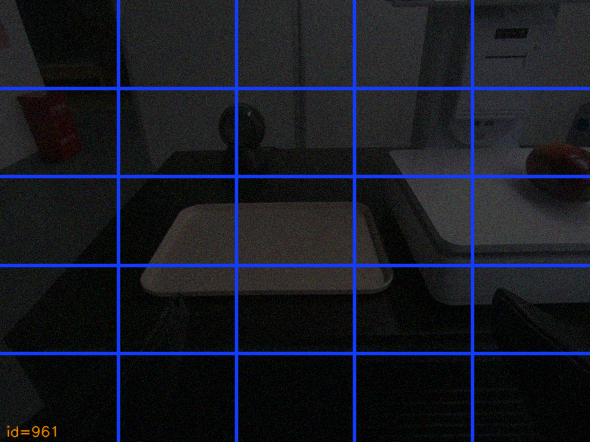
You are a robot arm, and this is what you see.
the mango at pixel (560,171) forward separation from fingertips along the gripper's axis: 30.0 cm
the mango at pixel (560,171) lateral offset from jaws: Right by 27.2 cm
